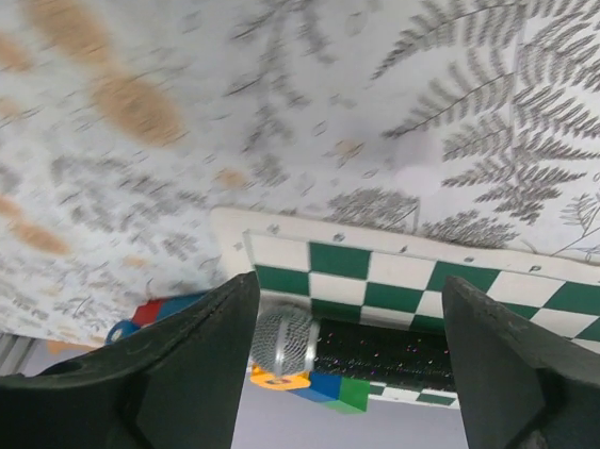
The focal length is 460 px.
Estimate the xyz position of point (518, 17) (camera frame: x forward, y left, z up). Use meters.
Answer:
(0.135, -0.068, 0.065)

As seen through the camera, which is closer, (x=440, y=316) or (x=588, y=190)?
(x=588, y=190)

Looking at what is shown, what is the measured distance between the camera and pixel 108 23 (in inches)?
6.96

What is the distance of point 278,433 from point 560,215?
474 millimetres

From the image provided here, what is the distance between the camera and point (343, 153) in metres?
0.20

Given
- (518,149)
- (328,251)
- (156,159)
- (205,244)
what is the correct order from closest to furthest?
(518,149), (156,159), (328,251), (205,244)

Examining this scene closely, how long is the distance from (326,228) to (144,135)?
0.10m

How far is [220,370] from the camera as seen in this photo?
0.367ft

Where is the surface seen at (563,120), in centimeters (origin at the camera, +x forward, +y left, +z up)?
(16.1, -9.9, 3.9)

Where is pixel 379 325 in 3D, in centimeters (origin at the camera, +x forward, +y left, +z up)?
(34.0, -6.1, -7.6)

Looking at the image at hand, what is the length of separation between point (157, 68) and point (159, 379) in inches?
5.67

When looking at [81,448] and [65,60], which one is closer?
[81,448]

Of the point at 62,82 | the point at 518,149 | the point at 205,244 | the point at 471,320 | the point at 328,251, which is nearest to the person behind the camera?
the point at 471,320

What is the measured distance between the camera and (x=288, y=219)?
0.25 meters

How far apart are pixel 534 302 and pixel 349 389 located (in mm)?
216

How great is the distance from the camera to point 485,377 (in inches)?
3.92

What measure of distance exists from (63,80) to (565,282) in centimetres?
26.9

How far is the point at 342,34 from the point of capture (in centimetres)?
15.6

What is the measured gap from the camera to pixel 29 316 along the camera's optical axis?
0.51m

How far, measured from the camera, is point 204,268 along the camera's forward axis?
327mm

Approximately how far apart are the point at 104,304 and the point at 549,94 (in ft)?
1.29

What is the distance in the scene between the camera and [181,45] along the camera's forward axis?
17.6 centimetres

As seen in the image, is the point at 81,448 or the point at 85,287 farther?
the point at 85,287
